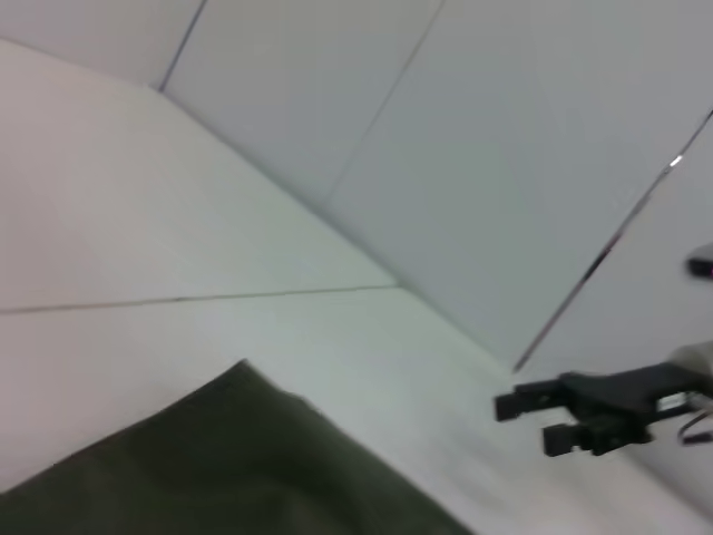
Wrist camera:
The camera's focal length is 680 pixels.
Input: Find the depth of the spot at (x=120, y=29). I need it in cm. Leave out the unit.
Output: 104.5
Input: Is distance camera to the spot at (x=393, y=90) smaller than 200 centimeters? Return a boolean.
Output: True
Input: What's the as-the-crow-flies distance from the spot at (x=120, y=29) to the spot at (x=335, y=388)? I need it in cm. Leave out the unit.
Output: 74.1
